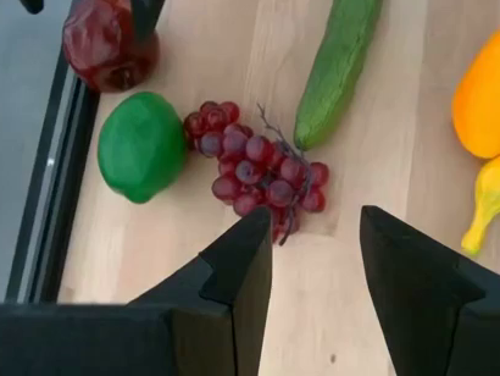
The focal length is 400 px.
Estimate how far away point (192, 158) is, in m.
0.341
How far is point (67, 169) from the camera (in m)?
0.370
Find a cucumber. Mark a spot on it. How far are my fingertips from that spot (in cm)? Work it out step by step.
Where the fingertips would meet: at (315, 229), depth ≈ 11.0 cm
Cucumber: at (353, 20), depth ≈ 27.5 cm
Ahead = object depth − fingertip depth = 27.5 − 11.0 = 16.5 cm
Right of the fingertips ≈ 4.2 cm
Down from the fingertips ≈ -11.6 cm
Total distance = √(ahead² + right² + down²) = √(16.5² + 4.2² + (-11.6)²) = 20.6 cm
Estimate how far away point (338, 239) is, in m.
0.284
